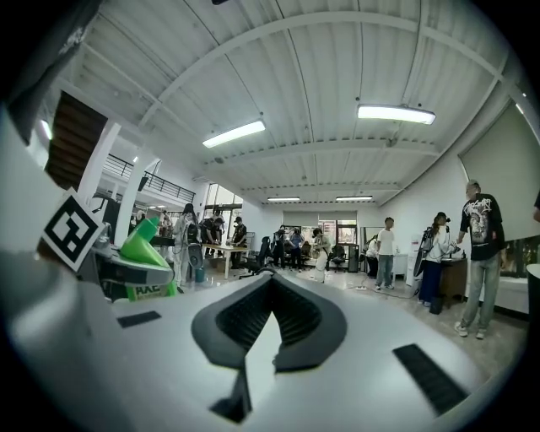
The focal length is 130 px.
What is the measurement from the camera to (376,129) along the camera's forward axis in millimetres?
1549

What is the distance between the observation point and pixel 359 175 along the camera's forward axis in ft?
9.98

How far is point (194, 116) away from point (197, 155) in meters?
1.29

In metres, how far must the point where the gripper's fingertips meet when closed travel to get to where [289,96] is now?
2.10

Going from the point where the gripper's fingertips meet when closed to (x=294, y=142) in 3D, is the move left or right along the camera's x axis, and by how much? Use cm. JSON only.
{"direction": "right", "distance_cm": 47.2}

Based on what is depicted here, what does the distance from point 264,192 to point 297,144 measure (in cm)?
270.6

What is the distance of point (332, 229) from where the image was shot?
16.549ft

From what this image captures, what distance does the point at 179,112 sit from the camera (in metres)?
1.55

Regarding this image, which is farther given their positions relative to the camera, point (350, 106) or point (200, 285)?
point (200, 285)

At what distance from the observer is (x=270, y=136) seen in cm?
218.4

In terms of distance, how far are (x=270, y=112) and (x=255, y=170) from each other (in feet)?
6.04

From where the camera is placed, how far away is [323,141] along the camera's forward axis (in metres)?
2.12

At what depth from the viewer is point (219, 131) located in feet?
6.83

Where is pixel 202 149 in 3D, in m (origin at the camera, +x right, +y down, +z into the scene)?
(-1.607, -1.505, 2.616)

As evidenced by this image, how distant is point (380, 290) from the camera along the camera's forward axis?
227.8 centimetres

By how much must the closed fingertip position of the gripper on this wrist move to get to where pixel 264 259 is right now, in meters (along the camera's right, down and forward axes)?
(-0.149, 1.051, 2.841)

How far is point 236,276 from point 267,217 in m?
3.06

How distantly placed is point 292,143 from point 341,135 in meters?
0.93

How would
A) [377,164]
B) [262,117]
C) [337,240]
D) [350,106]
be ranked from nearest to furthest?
[350,106]
[262,117]
[377,164]
[337,240]

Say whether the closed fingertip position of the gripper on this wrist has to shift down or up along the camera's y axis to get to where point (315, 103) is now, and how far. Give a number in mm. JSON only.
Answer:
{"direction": "up", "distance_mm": 1605}

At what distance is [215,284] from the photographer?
94.65 inches

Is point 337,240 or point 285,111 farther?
point 337,240

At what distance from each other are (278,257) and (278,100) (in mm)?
4732

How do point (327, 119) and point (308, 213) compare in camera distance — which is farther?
point (308, 213)

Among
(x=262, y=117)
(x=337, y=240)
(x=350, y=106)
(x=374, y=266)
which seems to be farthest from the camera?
(x=337, y=240)

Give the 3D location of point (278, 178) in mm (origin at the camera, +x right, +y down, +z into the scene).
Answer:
(239, -1073, 3810)

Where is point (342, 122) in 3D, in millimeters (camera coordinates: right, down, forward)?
(1143, -1460, 1636)
